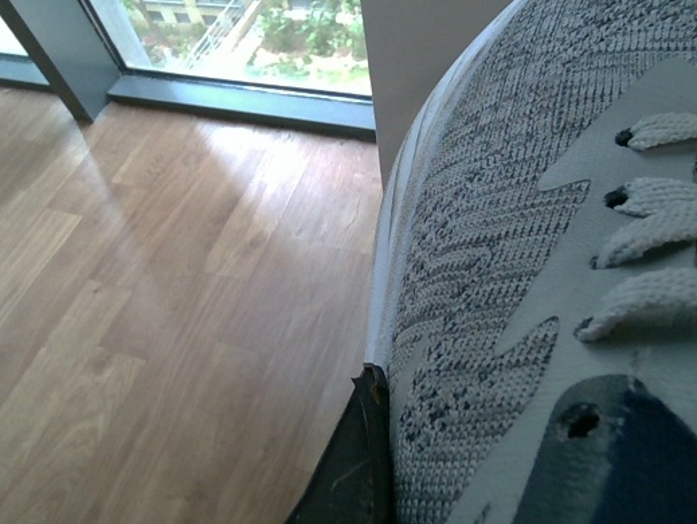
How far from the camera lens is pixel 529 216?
3.47 inches

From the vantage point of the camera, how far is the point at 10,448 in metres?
0.900

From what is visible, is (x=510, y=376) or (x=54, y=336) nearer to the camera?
(x=510, y=376)

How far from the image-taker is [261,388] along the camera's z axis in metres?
0.896

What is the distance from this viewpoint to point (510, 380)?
73mm

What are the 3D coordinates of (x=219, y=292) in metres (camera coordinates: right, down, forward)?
(-0.250, 0.059, 1.034)

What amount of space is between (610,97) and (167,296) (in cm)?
103.2

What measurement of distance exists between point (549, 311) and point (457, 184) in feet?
0.117

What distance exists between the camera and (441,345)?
3.31 inches

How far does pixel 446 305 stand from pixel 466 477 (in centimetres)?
2.8

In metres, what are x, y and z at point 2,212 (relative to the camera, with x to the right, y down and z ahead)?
(-0.822, -0.116, 1.249)

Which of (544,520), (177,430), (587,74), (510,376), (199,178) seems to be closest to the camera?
(544,520)

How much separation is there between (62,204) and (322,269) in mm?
672

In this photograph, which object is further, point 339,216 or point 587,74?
point 339,216

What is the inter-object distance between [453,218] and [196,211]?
1141 millimetres

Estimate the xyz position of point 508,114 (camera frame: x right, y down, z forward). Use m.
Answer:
(0.031, -0.029, 0.105)

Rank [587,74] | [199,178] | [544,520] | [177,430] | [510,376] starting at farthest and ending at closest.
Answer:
[199,178] → [177,430] → [587,74] → [510,376] → [544,520]

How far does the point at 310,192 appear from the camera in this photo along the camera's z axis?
1172 mm

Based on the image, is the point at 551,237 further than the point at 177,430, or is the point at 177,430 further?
the point at 177,430

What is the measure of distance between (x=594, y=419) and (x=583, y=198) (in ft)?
0.126

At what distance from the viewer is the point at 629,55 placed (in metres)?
0.103

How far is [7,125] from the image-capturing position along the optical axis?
148.1 centimetres

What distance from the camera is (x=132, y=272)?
109.3 cm
